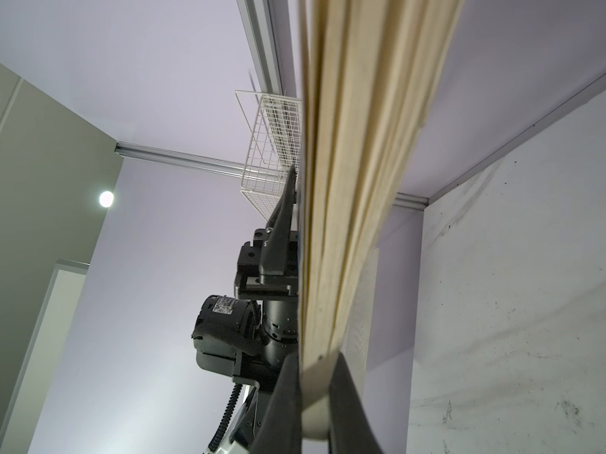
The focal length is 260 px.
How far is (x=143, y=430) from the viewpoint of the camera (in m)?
0.696

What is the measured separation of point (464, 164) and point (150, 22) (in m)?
0.585

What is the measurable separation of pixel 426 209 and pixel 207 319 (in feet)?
2.021

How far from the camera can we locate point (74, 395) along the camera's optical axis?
71.8 cm

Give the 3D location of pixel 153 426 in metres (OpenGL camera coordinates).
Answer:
(-0.388, -0.487, -0.696)

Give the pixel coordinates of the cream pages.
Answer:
(347, 197)

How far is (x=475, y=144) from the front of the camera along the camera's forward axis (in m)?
0.449

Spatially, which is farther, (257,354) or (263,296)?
(257,354)

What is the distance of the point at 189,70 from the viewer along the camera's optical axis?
1.371 ft

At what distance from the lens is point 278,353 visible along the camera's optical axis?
26.0 centimetres

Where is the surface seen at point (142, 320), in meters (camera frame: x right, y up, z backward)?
(-0.445, -0.243, -0.738)

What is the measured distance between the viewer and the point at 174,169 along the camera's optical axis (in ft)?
2.624

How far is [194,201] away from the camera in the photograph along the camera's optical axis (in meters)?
0.782

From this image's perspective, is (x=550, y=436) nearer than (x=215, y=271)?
Yes

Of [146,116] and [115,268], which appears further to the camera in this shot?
[115,268]

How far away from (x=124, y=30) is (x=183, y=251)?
0.522 m

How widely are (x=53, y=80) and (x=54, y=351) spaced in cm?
84.9

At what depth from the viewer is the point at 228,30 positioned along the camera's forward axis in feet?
1.072
